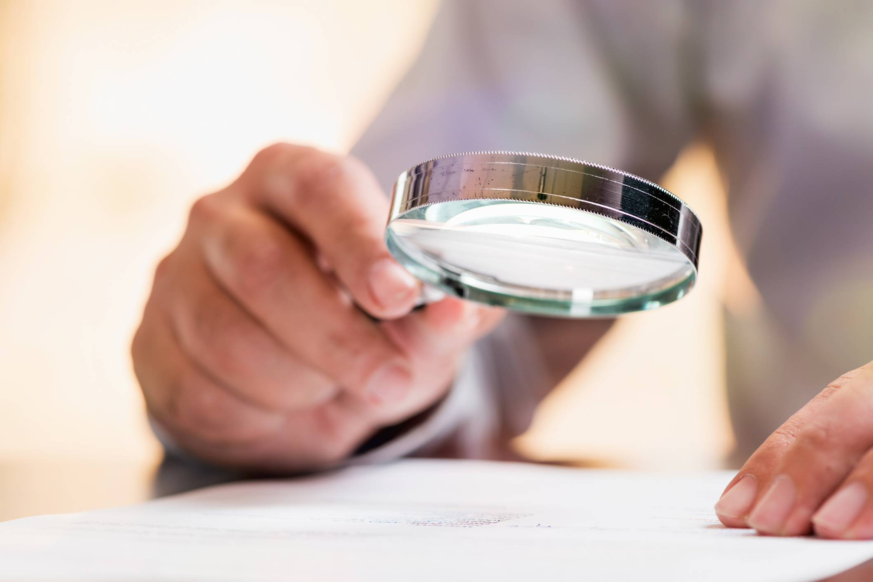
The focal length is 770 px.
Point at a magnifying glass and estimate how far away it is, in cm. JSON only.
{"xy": [542, 233], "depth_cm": 20.5}
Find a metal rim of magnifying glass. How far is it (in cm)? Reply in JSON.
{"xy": [545, 190], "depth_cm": 18.0}
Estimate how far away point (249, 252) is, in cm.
28.1
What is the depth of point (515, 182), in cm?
18.1
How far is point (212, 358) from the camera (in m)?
0.29
